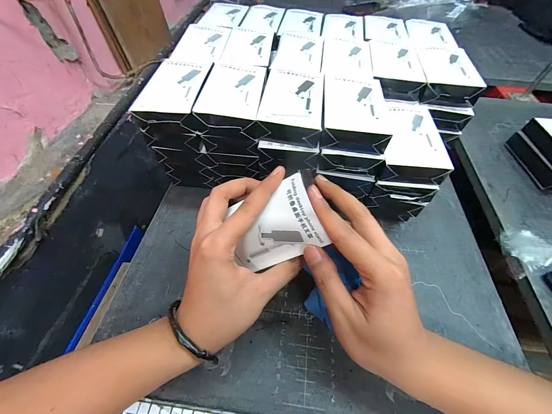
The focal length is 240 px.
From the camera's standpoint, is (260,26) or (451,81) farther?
(260,26)

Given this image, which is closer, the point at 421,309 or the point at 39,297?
the point at 421,309

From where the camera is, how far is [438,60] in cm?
34.6

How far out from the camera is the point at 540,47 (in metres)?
0.71

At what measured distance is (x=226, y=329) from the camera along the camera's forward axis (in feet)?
0.65

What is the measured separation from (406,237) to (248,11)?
47.7 centimetres

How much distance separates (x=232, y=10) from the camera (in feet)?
1.48

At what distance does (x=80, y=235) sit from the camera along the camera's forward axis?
580 mm

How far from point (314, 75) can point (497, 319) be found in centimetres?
36.1

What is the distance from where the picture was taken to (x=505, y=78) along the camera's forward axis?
658mm

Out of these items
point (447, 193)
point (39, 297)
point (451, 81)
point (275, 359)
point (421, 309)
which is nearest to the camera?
point (275, 359)

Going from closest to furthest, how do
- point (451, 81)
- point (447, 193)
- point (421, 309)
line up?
point (421, 309) → point (451, 81) → point (447, 193)

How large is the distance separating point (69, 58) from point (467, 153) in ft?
3.00

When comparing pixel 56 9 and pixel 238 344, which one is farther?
pixel 56 9

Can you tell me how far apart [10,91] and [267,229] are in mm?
649

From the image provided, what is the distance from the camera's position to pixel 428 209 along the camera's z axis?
0.37 metres

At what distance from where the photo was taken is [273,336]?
262 mm

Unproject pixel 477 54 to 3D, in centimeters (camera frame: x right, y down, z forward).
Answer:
(59.6, -45.2, 72.5)

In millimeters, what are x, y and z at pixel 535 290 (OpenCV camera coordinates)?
(316, 102, 298)

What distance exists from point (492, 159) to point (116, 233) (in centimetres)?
87.7

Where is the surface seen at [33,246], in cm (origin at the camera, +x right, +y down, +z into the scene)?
(-47.2, 7.8, 47.6)

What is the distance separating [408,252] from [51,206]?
0.65m

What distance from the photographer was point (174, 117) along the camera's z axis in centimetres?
26.8
